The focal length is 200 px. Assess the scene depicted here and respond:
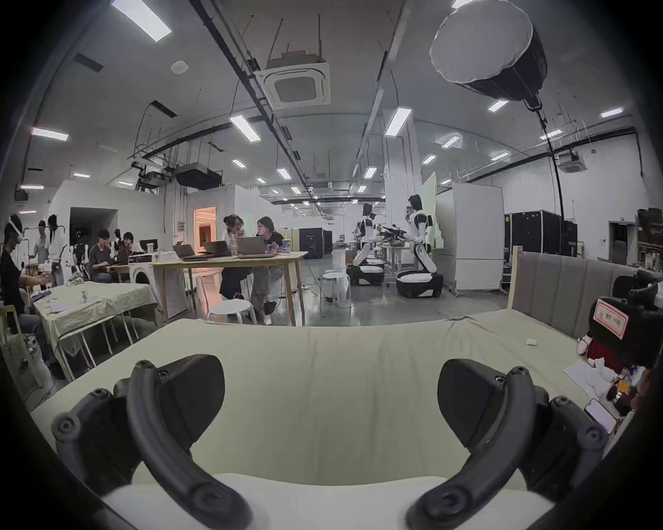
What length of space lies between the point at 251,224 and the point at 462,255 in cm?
729.1

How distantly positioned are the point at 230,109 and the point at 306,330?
6198 millimetres

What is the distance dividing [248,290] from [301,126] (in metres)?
6.129

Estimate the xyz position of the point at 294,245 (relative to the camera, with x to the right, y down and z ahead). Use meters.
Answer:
(-1.548, -0.842, 7.953)

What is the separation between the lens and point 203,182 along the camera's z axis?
5.469 m

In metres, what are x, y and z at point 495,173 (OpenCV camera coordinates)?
(6.492, -3.674, 5.468)

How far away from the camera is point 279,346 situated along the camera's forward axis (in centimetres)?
71.0

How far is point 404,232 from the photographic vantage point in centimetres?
259.7

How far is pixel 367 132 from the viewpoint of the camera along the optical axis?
4.909 meters

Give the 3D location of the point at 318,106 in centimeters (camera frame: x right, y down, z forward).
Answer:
(-39.4, -478.3, 462.5)

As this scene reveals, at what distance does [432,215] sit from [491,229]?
1104mm

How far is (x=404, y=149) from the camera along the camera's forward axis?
5.172 meters

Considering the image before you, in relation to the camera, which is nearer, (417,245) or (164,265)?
(164,265)

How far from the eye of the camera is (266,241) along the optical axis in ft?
7.648

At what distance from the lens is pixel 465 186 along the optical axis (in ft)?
8.094

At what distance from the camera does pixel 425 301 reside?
2.566 metres

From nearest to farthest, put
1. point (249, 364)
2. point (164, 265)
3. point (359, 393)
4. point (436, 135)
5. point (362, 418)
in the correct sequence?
point (362, 418) < point (359, 393) < point (249, 364) < point (164, 265) < point (436, 135)

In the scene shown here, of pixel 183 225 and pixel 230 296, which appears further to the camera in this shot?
pixel 183 225

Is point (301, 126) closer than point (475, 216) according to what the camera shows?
No

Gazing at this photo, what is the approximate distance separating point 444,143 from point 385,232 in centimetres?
584.3

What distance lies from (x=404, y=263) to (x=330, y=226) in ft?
16.414

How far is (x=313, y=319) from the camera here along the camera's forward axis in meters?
2.211

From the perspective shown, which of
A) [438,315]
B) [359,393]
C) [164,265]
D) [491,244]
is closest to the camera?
[359,393]
